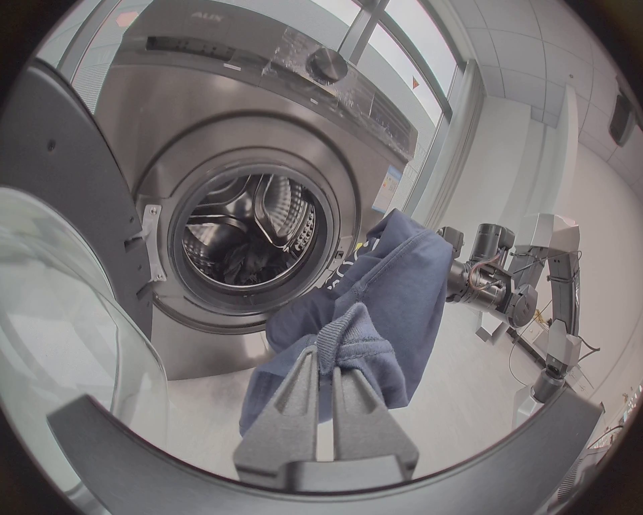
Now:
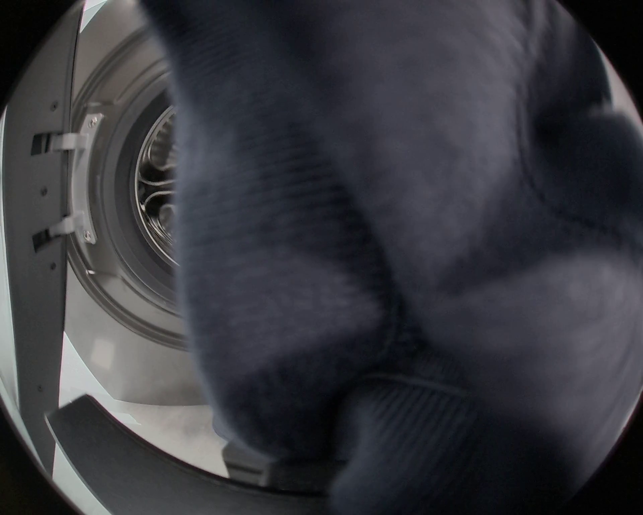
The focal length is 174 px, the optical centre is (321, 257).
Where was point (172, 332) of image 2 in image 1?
[214, 325]
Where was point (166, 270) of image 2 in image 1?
[208, 287]
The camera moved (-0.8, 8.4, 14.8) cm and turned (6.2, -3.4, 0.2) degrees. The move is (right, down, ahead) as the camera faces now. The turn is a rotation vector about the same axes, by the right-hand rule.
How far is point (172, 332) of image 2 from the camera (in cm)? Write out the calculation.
In image 1: (214, 325)
Lens distortion: too large to triangulate
Depth by eye ≈ 18.5 cm
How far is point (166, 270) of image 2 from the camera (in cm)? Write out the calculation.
In image 1: (208, 287)
Lens distortion: too large to triangulate
Depth by eye ≈ 19.3 cm
